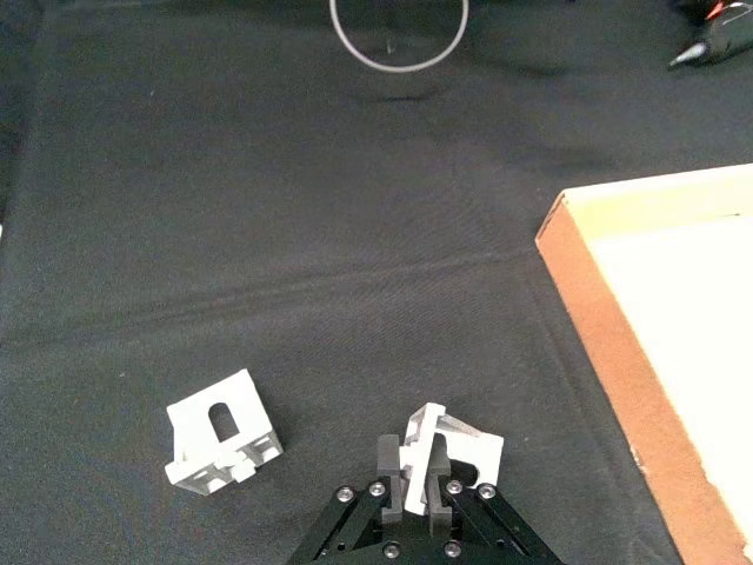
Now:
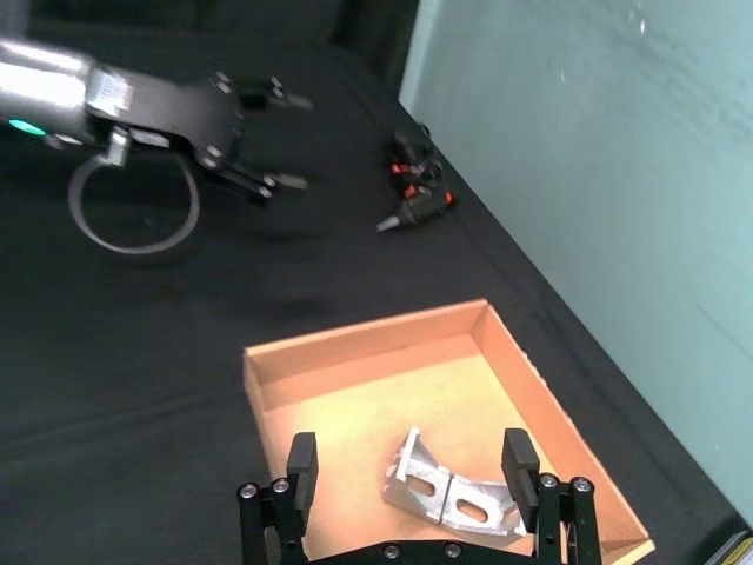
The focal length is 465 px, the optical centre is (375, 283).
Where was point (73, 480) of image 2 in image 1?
[360, 333]
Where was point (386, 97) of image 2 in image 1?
out of view
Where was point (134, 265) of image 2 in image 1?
[383, 98]
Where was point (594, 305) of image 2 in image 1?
out of view
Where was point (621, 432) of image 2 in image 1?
out of view
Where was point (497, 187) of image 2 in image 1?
out of view
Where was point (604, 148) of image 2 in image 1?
out of view
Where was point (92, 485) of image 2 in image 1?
[381, 341]
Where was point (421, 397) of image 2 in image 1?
out of view
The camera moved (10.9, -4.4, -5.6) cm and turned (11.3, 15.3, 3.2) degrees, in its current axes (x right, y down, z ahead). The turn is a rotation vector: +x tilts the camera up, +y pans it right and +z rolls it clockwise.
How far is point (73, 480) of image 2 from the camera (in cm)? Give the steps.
In image 1: (360, 333)
Lens distortion: small
Corrected for the turn = (360, 333) rotated by (-11.3, -15.3, -3.2) degrees = (234, 439)
Parallax in x = 234 − 73 = 161 px
Pixels from centre = 234 − 375 = -141 px
Depth = (focal length × move right − pixels from centre × move ahead) ÷ parallax = (465 × 10.9 − (-141) × (-5.6)) ÷ 161 = (5068.5 − 789.6) ÷ 161 = 4278.9 ÷ 161 = 26.6 cm
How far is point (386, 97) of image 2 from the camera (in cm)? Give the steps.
In image 1: out of view, so can't triangulate
Depth ≈ 68.0 cm
